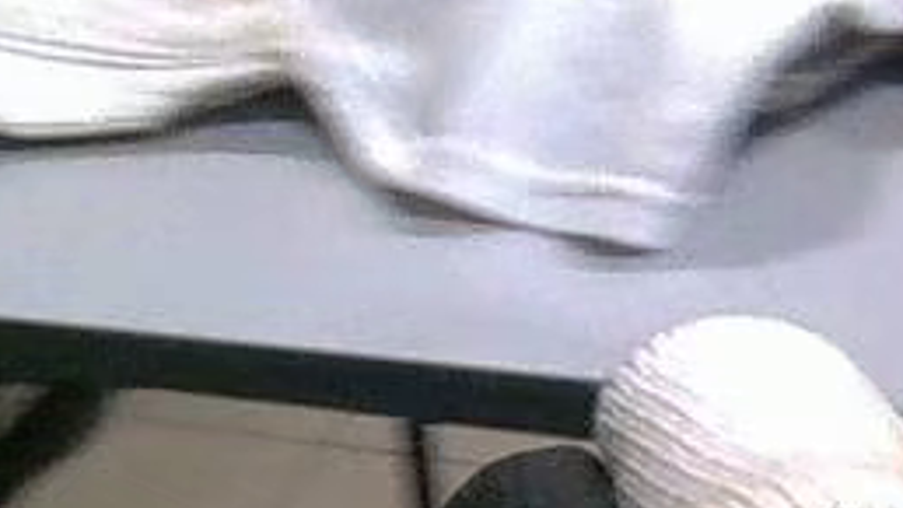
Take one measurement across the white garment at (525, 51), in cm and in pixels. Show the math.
Actual span ≈ 14.5 cm
Endpoints: (290, 44), (853, 63)
Span in the image = √((853 - 290)² + (63 - 44)²) = 563 px
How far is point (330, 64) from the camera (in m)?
0.368
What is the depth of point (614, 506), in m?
0.082
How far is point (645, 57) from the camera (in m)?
0.324
